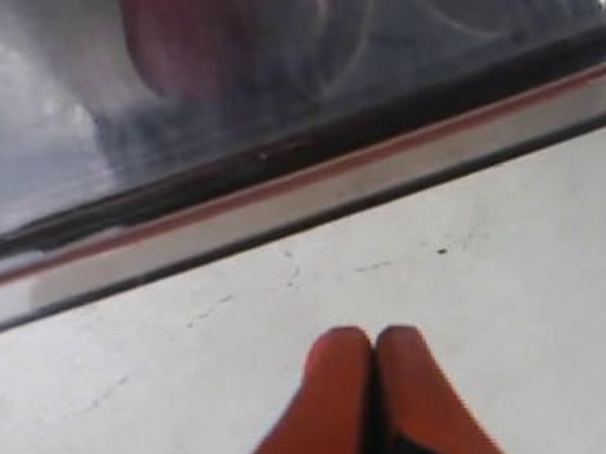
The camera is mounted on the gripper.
**Question:** How far away from the viewer does the spot at 398,192 sit?
a: 0.83 meters b: 0.19 meters c: 0.40 meters d: 0.09 meters
**Answer:** b

**Question:** At what distance from the camera does the spot at 288,42 appear?
a: 0.12 meters b: 0.19 meters
**Answer:** b

**Question:** Quick one: depth of the spot at 366,183?
a: 0.19 meters b: 0.13 meters c: 0.28 meters d: 0.09 meters
**Answer:** a

**Question:** How far into the scene is the spot at 435,77, counting from the camera?
a: 0.07 meters b: 0.04 meters c: 0.11 meters d: 0.19 meters
**Answer:** d

